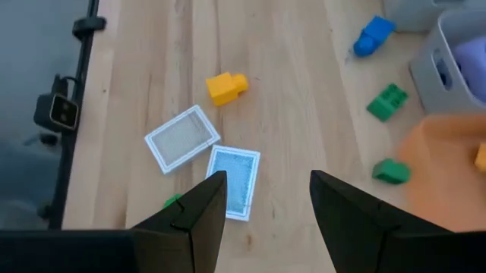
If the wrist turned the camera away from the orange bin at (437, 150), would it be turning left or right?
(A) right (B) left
(B)
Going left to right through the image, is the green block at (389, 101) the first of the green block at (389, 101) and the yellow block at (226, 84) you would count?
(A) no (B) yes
(A)
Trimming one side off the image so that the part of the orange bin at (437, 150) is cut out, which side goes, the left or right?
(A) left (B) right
(B)
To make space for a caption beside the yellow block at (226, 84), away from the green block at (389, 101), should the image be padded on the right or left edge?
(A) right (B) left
(B)
